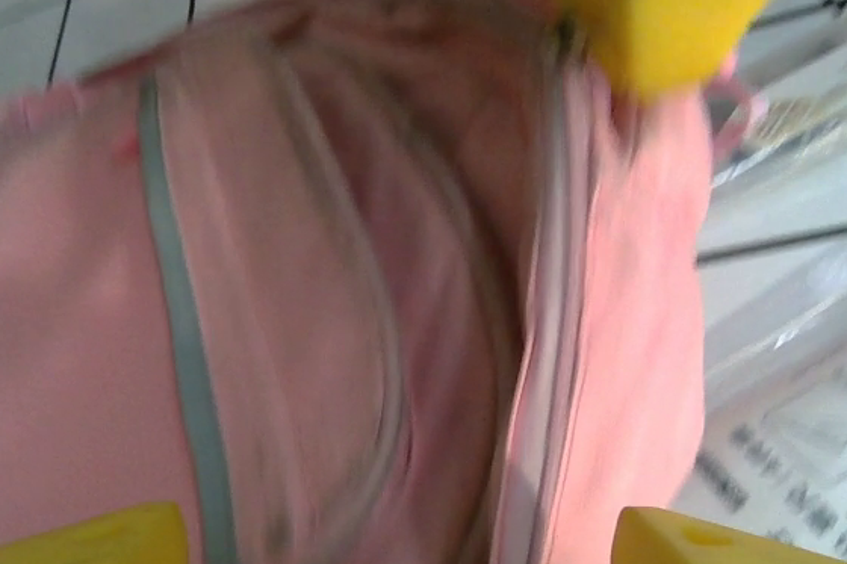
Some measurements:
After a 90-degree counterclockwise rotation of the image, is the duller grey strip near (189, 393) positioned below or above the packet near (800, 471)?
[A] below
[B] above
A
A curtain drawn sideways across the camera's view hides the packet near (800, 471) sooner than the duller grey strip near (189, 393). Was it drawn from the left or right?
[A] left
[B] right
B
